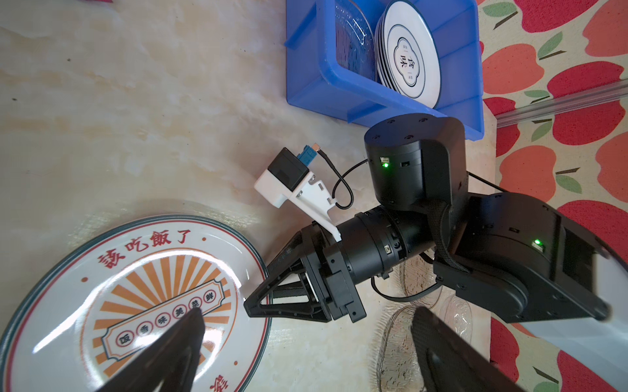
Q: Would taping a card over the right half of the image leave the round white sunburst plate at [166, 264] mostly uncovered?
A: yes
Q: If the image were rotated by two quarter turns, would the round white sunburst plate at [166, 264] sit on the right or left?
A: right
